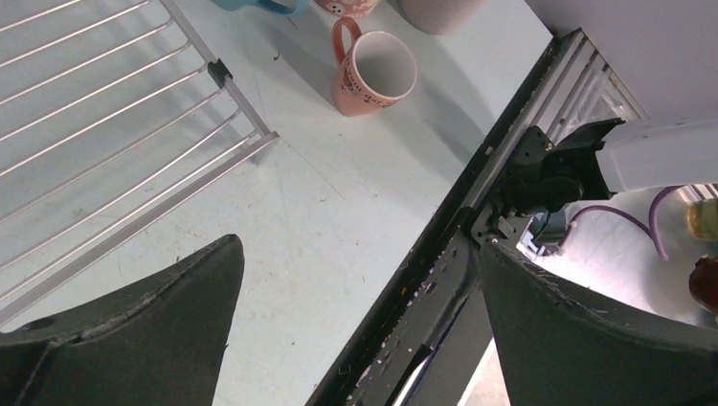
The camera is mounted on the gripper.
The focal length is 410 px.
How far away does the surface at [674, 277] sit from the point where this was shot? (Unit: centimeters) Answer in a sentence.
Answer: The surface at [674, 277] lies at roughly 66.8 cm from the camera.
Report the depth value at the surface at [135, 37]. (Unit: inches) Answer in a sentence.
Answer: The distance between the lens and the surface at [135, 37] is 15.0 in.
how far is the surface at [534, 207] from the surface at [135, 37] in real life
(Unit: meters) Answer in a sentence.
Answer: In the real scene, the surface at [135, 37] and the surface at [534, 207] are separated by 0.463 m, point to point.
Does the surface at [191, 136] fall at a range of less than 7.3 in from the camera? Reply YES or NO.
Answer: NO
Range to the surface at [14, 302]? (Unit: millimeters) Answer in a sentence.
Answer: The surface at [14, 302] lies at roughly 309 mm from the camera.
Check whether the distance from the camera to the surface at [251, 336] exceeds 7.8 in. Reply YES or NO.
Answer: YES
